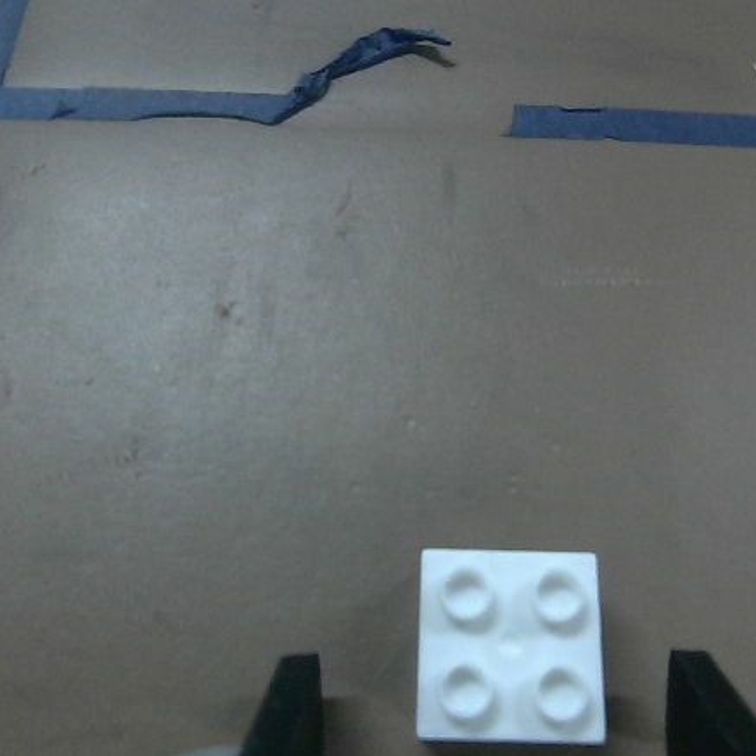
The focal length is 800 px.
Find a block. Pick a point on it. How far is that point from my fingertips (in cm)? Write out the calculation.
Where the fingertips would meet: at (491, 691), depth: about 16.0 cm
Block: at (511, 618), depth: about 14.1 cm
Ahead = object depth - fingertip depth = 14.1 - 16.0 = -1.9 cm
Right of the fingertips: about 0.2 cm
Down from the fingertips: about -1.9 cm
Straight-line distance = sqrt(ahead^2 + right^2 + down^2) = sqrt((-1.9)^2 + 0.2^2 + (-1.9)^2) = 2.7 cm
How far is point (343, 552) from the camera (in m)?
0.166
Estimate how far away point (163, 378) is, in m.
0.179
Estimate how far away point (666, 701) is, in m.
0.154
